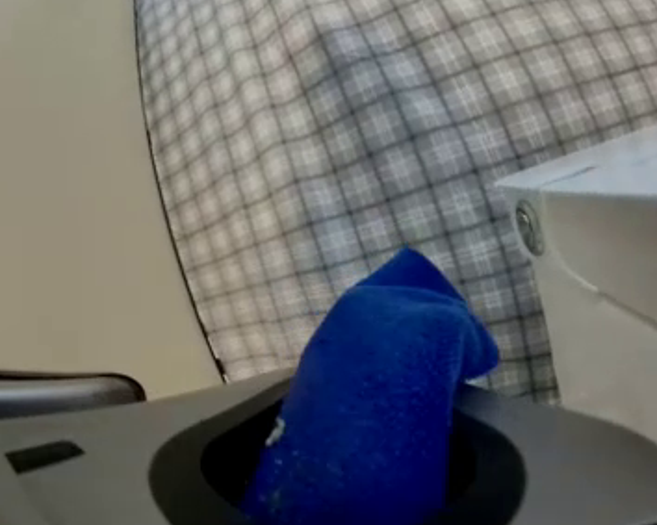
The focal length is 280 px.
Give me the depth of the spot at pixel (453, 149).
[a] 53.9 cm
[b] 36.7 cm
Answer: [b]
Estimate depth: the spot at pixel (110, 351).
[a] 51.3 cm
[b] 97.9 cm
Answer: [a]
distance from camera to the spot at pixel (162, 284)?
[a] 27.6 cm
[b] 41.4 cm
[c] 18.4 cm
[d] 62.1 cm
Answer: [d]
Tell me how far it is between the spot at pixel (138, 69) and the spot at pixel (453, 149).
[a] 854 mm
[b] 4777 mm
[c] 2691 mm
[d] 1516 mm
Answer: [a]
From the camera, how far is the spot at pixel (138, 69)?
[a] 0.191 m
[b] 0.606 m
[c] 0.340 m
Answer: [b]
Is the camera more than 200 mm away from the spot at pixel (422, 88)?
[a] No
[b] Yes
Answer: [b]
